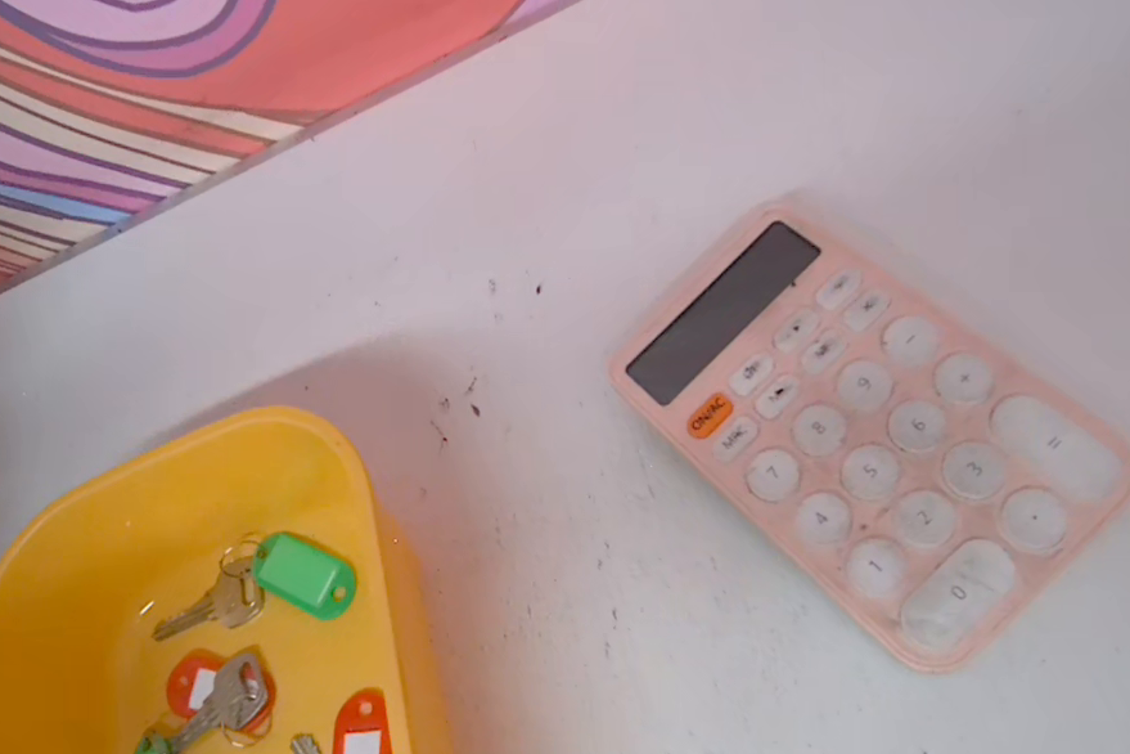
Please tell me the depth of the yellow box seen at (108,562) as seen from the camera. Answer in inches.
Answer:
Maybe 14.1 inches.
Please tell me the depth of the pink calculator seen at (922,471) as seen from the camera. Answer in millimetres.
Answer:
266 millimetres or so.
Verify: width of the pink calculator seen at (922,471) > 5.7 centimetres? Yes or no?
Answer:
Yes.
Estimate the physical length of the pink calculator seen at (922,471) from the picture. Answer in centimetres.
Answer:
Best guess, 14.8 centimetres.
